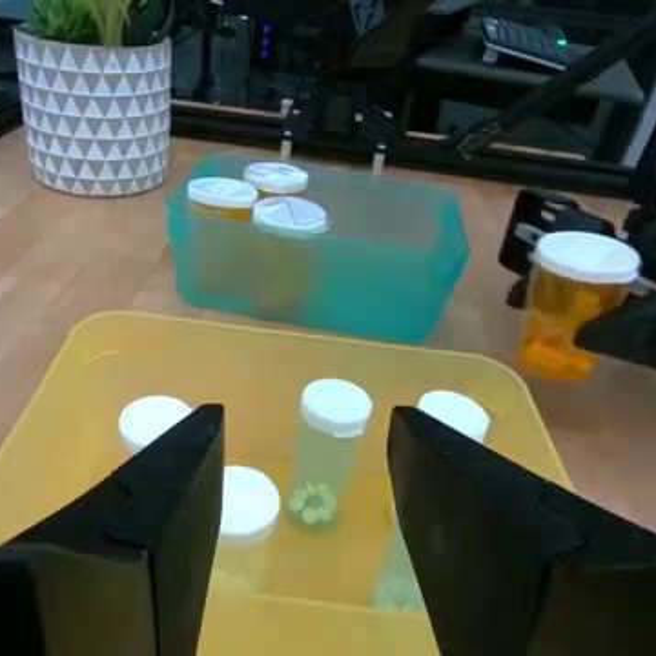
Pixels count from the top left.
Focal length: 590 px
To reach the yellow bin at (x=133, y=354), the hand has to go left.
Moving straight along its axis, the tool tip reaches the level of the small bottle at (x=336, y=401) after 10.8 centimeters.
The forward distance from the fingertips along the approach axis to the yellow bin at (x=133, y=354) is 14.8 centimeters.
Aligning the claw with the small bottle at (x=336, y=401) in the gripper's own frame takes 2.1 centimeters right and 4.6 centimeters down.
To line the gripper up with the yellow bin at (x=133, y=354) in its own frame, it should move 6.4 centimeters left and 4.2 centimeters down.
